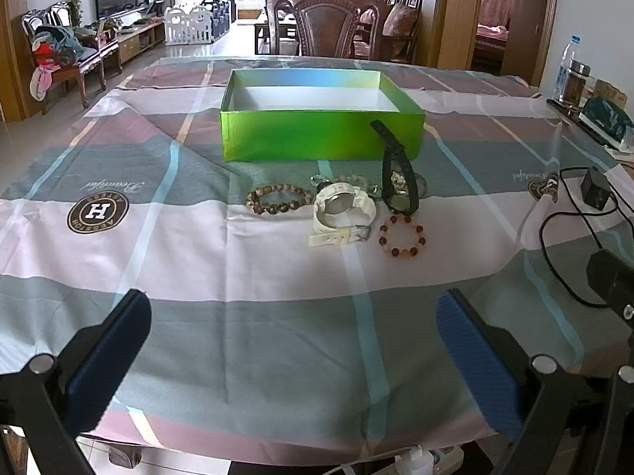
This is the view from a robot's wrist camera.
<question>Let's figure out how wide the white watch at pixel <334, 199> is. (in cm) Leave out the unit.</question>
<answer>6.5</answer>
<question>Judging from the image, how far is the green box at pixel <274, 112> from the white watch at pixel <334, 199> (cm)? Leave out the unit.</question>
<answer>13.5</answer>
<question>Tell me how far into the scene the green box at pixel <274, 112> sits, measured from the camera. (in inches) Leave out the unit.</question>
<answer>16.7</answer>
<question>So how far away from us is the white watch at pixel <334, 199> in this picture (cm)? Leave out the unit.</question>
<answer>37.4</answer>
